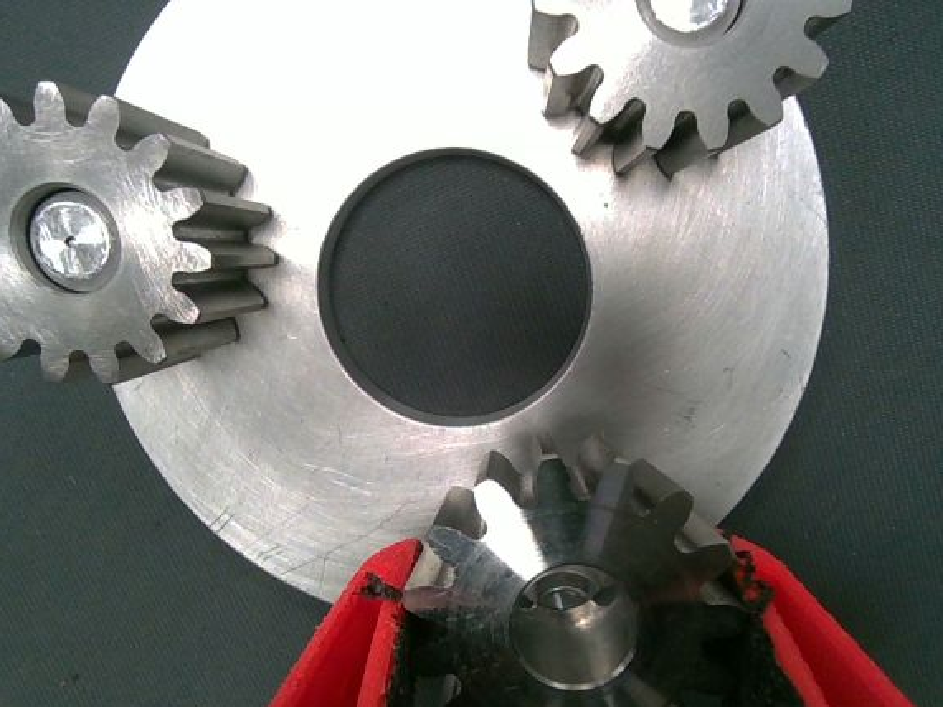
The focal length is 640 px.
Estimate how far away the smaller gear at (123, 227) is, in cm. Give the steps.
Physical size: about 3.9 cm
Edges: (123, 103), (123, 379)
Apparent size = 379 - 103 = 276 px
Depth = focal length * physical size / apparent size = 640 * 3.9 / 276 = 9.0 cm
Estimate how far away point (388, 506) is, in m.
0.127
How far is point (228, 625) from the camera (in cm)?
13.9
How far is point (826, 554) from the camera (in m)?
0.136
